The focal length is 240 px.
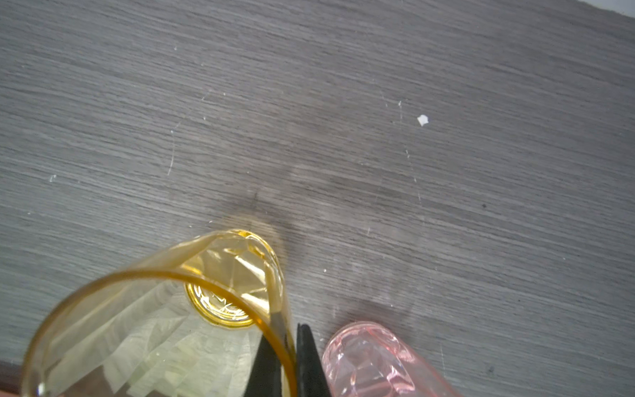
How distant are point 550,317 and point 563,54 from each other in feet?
0.58

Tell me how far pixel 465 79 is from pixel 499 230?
4.11 inches

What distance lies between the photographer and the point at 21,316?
0.491ft

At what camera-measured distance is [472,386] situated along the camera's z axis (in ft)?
0.60

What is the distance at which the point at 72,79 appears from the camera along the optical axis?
0.495 feet

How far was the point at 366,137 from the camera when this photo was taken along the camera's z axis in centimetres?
17.2

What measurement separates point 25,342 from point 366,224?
9.99 inches

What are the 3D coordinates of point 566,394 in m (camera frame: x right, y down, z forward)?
(0.183, 0.135, 0.191)

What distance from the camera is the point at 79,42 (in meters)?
0.15

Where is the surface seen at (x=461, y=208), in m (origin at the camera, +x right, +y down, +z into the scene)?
(0.103, 0.007, 0.180)

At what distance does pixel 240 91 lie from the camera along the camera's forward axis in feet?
0.53

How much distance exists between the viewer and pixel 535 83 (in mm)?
184

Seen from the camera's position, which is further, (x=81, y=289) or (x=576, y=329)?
(x=576, y=329)

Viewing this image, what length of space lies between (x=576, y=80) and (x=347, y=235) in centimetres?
19.4

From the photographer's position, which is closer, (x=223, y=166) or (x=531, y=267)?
(x=223, y=166)

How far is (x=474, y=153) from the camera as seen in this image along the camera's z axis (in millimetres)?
180
